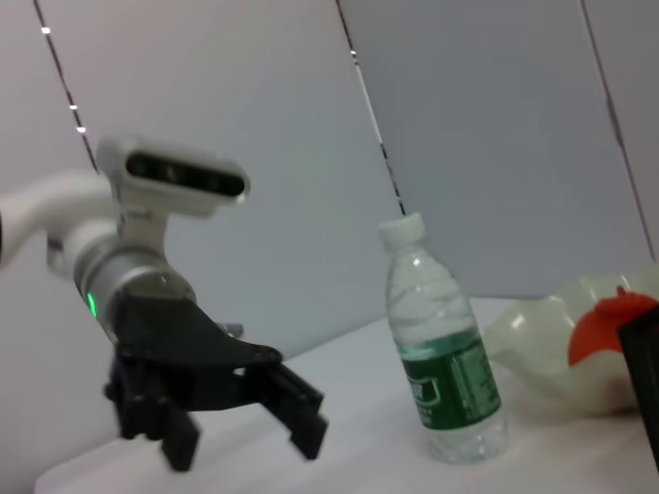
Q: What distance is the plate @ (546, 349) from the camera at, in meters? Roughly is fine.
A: Around 0.55 meters
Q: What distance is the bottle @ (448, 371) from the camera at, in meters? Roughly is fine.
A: Around 0.43 meters
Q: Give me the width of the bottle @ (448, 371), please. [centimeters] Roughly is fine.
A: Around 6 centimeters
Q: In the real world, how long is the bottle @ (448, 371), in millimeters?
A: Around 180 millimeters
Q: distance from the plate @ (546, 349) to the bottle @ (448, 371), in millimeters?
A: Around 160 millimeters
